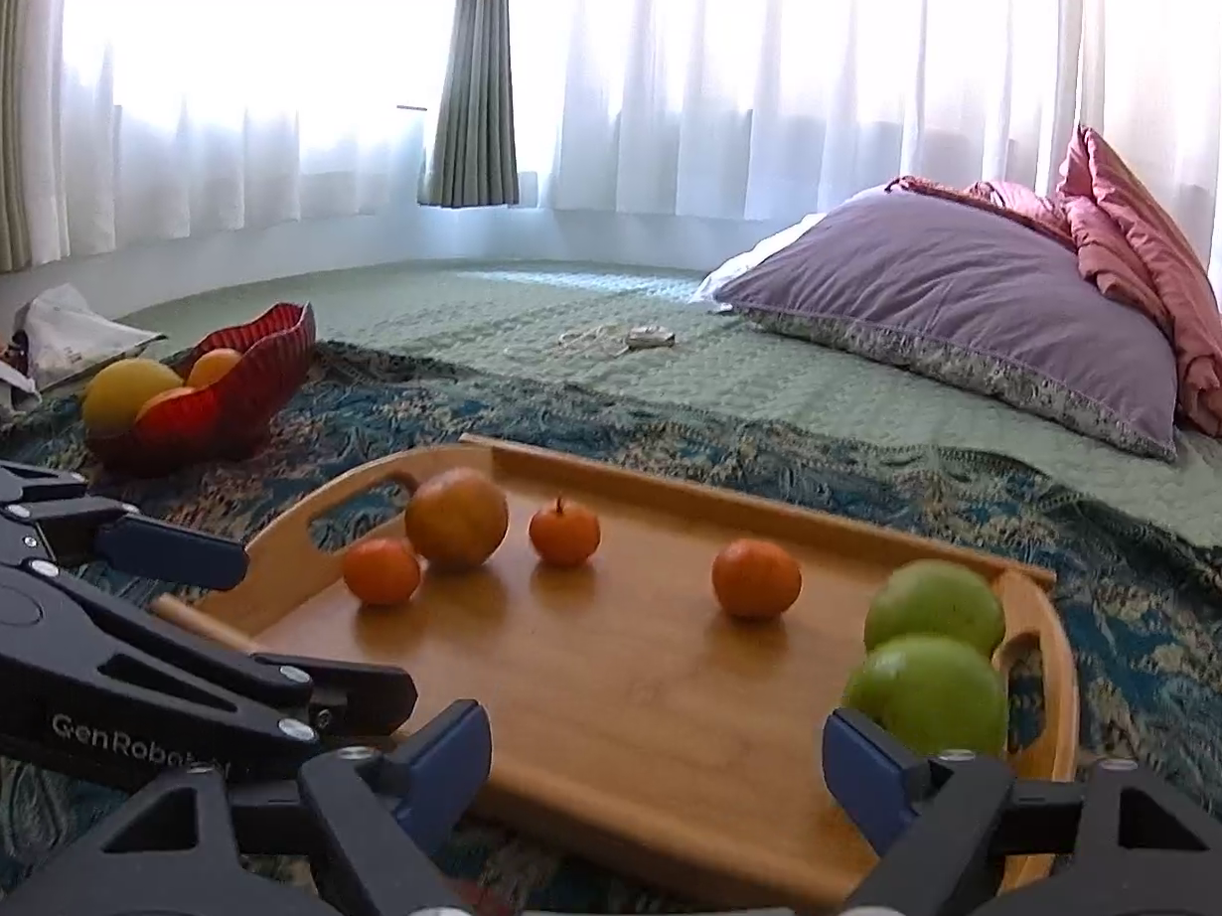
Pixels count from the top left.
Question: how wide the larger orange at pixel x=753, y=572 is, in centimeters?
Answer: The true width of the larger orange at pixel x=753, y=572 is 4cm.

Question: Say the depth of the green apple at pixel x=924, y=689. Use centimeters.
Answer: The distance from the camera to the green apple at pixel x=924, y=689 is 22cm.

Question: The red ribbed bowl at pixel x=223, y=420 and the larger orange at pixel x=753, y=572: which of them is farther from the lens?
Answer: Comparing the red ribbed bowl at pixel x=223, y=420 with the larger orange at pixel x=753, y=572, the object at greater depth is the red ribbed bowl.

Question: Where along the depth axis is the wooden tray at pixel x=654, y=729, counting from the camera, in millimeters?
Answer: The z-distance from the camera to the wooden tray at pixel x=654, y=729 is 266mm.

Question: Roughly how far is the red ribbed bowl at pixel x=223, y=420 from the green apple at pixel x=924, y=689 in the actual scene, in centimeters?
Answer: A straight line from the red ribbed bowl at pixel x=223, y=420 to the green apple at pixel x=924, y=689 would be 46cm long.

